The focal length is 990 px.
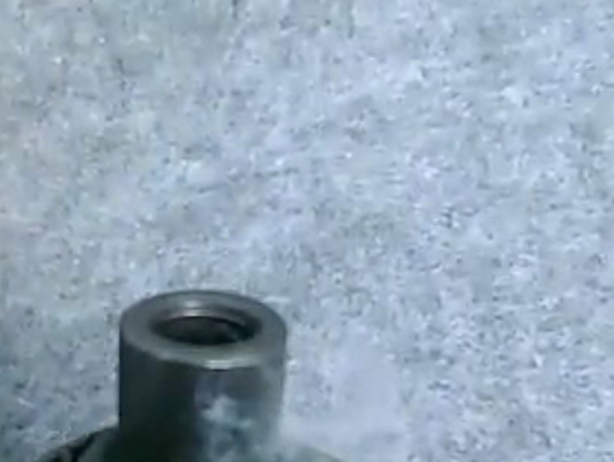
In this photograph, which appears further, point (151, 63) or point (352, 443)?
point (151, 63)

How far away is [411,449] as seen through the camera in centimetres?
18.7

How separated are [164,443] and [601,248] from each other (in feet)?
0.389

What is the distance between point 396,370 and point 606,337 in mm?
40

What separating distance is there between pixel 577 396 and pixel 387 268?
4.3cm

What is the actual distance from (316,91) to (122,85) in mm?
41

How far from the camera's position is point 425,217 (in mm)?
200

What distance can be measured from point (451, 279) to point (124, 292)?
0.211 feet

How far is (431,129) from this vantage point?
0.205 m

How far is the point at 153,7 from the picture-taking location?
21.3cm

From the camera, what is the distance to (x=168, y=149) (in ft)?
0.670

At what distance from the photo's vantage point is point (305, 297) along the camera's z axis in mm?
195

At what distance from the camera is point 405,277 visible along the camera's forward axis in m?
0.196

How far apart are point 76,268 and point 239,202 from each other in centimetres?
3.5

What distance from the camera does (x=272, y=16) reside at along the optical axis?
0.212m

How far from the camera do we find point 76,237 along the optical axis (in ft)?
0.652

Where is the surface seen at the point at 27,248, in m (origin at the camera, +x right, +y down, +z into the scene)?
(-0.056, 0.004, 0.198)

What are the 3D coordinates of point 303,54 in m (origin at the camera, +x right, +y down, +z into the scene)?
(-0.001, -0.037, 0.210)

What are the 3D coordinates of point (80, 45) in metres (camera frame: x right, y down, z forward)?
(-0.048, -0.039, 0.211)
